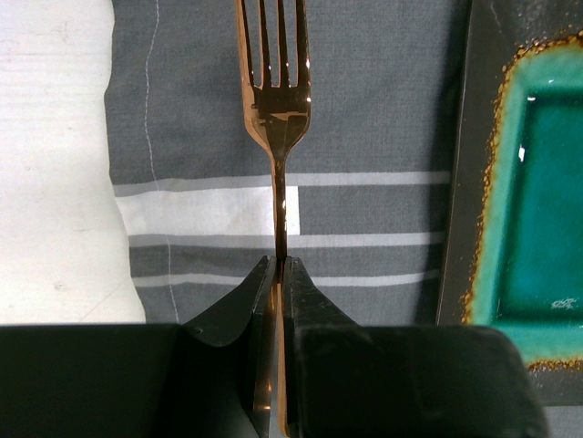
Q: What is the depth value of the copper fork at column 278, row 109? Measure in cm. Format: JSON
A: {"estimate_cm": 12.8}
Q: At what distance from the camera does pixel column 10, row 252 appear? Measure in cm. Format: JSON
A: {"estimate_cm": 18.2}
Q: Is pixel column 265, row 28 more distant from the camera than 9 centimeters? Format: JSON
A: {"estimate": true}
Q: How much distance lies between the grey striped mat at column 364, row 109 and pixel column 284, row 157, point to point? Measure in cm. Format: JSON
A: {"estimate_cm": 5.6}
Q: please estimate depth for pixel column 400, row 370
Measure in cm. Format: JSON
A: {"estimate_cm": 3.1}
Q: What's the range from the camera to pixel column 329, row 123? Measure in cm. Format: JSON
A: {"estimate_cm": 16.6}
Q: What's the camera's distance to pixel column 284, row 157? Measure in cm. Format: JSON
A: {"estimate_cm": 13.3}
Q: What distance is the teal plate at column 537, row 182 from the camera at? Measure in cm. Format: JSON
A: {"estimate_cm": 17.6}
